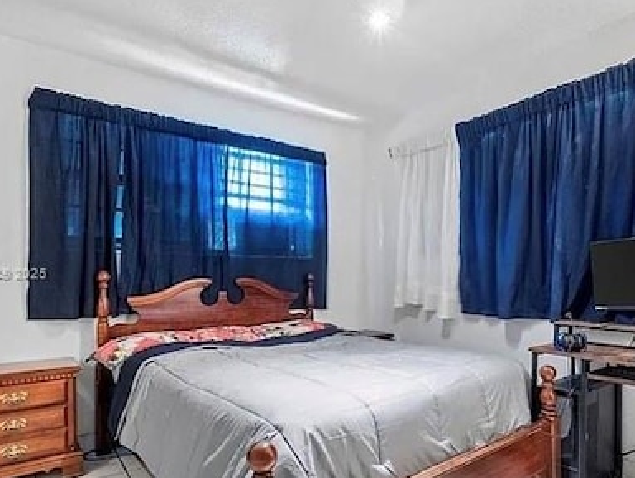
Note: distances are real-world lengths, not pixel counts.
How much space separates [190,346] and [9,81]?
77.9 inches

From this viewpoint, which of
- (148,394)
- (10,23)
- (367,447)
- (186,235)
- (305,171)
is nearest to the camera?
(367,447)

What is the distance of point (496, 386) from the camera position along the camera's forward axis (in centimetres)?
212

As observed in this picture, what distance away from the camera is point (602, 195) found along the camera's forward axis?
2564mm

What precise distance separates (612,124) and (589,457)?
180cm

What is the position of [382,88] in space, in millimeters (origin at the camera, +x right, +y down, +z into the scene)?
(527, -1163, 3775)

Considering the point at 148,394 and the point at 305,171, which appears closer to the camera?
the point at 148,394

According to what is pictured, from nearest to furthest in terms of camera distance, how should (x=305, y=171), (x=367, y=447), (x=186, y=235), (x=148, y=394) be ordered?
(x=367, y=447), (x=148, y=394), (x=186, y=235), (x=305, y=171)

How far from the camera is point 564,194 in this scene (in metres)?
2.75

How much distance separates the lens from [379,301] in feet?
14.7

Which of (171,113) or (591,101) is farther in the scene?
(171,113)

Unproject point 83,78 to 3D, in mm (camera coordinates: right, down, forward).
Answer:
(-1541, -1051, 3404)

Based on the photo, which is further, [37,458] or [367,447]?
[37,458]

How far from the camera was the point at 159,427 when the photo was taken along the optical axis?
2097 millimetres

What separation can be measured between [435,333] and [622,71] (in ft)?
7.35

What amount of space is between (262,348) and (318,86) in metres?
2.04

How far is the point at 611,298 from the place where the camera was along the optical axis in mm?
2376

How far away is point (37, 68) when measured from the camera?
326 centimetres

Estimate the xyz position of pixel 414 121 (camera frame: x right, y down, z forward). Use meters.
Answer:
(0.86, -1.01, 4.17)

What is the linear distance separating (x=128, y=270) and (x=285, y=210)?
1354 mm

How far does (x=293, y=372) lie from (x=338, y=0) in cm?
194

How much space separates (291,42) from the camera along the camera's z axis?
121 inches

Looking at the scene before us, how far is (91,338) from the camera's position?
10.7ft
